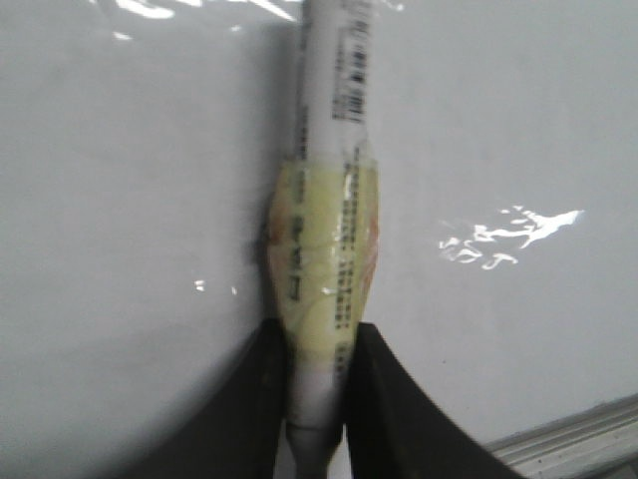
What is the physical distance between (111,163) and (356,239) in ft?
0.19

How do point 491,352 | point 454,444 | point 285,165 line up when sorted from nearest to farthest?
point 454,444 → point 285,165 → point 491,352

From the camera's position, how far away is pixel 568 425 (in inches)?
6.19

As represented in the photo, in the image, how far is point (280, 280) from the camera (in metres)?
0.10

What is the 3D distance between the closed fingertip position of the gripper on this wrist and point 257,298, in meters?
0.02

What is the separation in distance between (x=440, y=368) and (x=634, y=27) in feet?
0.42

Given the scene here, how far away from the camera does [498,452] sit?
0.15 metres

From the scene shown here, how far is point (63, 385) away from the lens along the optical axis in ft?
0.37

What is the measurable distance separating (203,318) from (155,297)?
0.01 m

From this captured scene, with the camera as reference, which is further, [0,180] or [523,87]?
[523,87]

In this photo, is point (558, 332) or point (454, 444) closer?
point (454, 444)

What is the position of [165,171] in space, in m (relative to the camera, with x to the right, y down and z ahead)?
(-0.036, -0.011, 0.116)

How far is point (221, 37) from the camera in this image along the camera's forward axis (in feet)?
0.39

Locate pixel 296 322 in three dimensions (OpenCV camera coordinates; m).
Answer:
(-0.005, 0.021, 0.099)

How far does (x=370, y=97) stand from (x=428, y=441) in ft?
0.29

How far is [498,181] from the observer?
0.15m

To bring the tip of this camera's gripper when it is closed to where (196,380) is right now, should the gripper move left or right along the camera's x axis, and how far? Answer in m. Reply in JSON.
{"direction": "left", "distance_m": 0.029}

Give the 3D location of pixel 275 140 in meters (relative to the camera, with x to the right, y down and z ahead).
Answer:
(-0.011, -0.020, 0.124)

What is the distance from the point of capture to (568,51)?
0.15m

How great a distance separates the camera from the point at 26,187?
0.11 m

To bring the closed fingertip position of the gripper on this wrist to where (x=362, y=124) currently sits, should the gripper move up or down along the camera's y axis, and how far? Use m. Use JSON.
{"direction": "up", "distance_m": 0.053}

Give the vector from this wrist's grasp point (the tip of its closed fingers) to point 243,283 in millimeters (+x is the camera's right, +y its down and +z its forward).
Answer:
(-19, -17, 6)

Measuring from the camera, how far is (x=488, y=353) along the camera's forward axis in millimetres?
148

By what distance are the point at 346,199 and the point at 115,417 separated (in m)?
0.07

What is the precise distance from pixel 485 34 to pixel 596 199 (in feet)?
0.21

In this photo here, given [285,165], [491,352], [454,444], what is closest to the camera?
[454,444]

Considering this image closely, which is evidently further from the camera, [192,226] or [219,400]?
[192,226]
